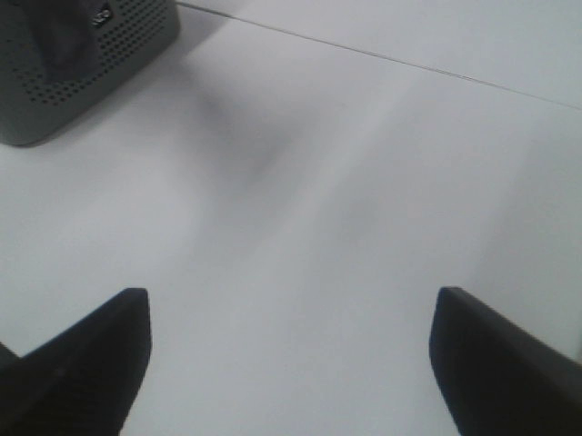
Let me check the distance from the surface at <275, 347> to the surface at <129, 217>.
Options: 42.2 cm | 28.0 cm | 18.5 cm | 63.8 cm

18.5 cm

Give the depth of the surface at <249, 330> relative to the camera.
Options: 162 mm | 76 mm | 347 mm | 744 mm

347 mm

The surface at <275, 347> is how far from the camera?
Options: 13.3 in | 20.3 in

13.3 in

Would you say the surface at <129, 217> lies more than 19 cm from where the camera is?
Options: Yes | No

Yes

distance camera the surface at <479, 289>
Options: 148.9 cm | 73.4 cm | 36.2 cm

36.2 cm

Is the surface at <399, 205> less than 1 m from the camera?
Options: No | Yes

Yes

